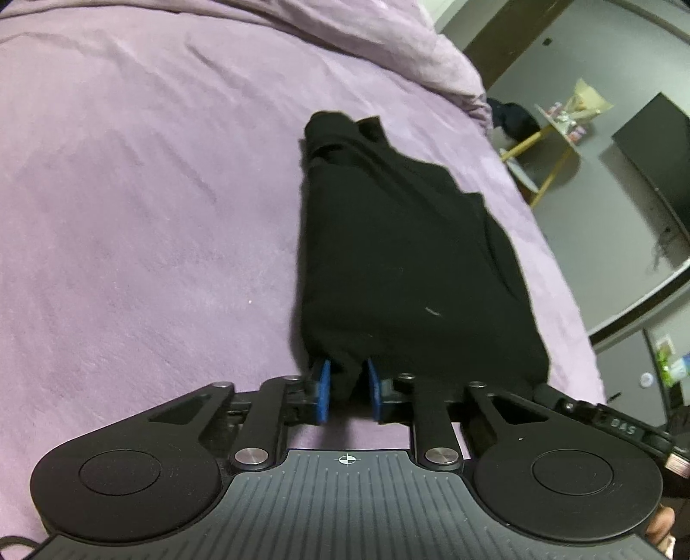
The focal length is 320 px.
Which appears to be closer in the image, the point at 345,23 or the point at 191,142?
the point at 191,142

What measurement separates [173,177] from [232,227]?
0.059m

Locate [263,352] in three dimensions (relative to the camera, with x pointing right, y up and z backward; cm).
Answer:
(-4.3, -3.5, -15.9)

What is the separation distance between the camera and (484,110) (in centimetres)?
80.9

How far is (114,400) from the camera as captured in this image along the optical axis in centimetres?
10.5

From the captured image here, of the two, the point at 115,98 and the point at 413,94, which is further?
the point at 413,94

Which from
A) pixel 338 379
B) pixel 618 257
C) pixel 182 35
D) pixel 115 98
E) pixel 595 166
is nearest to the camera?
pixel 338 379

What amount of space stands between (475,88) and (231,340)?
93.9cm

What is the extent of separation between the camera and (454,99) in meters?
0.745

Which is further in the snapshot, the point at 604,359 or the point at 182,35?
the point at 604,359

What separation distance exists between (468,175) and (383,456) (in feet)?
1.526

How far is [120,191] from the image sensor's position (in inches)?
6.37

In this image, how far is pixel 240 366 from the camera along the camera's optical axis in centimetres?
14.8

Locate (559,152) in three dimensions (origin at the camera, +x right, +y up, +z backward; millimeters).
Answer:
(1427, 889, -1673)

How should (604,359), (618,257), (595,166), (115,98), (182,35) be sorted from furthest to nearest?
(595,166), (618,257), (604,359), (182,35), (115,98)

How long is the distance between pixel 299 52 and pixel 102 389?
0.547m

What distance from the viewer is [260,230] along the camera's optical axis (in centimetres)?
20.4

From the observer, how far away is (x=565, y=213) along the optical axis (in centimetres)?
167.2

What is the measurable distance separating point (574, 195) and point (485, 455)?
2193 millimetres

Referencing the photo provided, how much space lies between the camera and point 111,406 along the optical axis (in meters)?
0.103

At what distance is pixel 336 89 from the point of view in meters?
0.402

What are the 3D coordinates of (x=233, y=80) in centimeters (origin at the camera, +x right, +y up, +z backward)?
(-12.5, 22.8, -29.0)

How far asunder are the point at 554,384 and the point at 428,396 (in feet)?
0.935
